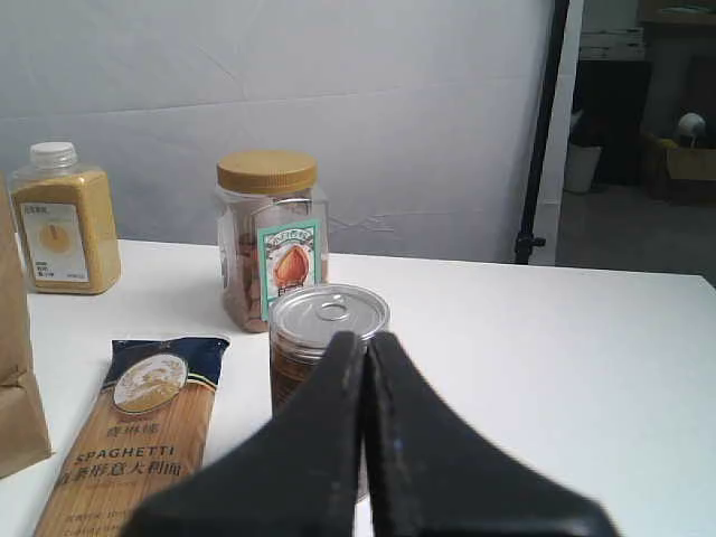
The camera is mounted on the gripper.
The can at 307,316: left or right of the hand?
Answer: left
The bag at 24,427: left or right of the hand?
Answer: left
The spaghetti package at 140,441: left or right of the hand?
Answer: left
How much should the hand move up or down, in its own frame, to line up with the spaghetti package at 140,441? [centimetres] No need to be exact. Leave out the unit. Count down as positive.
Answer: 17
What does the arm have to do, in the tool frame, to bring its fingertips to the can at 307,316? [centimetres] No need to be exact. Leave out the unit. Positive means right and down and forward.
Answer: [-3, 9, 20]
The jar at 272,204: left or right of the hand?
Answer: left
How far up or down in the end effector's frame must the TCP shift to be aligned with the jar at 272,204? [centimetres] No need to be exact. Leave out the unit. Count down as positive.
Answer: 6
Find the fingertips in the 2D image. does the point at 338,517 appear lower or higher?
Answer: lower
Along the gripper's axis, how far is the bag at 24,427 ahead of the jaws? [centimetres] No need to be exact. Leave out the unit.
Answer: 20
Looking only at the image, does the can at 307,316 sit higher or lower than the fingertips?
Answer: higher
